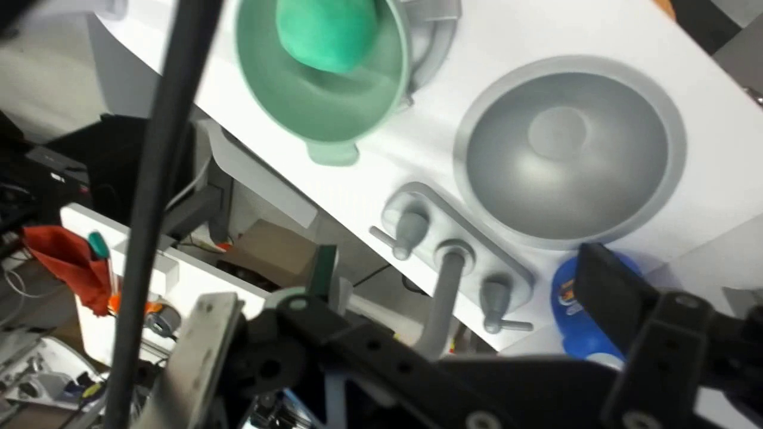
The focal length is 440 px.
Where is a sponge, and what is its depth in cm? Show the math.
Location: (324, 27)
Edges: (278, 36), (374, 36)
Apparent span = 374 - 278 = 96 px
Physical span ≈ 5.8 cm
Depth = focal length * physical span / apparent span = 440 * 5.8 / 96 = 26.6 cm
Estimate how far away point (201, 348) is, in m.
0.098
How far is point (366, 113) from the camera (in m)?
0.303
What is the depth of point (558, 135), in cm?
33.6
